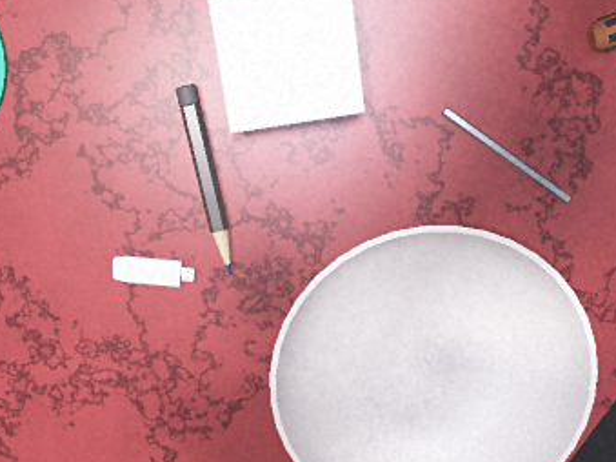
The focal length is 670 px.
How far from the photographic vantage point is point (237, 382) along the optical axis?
1.242ft

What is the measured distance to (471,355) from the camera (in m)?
0.373

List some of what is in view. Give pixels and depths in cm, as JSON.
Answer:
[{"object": "box", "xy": [288, 51], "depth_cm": 32.1}, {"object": "pencil", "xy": [204, 168], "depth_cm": 34.8}, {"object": "plug", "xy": [151, 271], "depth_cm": 36.0}, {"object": "bowl", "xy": [433, 377], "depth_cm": 37.5}]

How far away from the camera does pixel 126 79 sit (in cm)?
35.1

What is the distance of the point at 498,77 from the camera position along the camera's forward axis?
353 mm

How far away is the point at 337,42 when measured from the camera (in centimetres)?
32.1

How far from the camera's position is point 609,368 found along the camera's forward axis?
0.379 m

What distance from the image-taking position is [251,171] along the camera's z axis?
35.9 centimetres

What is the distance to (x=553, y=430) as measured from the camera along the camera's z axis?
358 millimetres
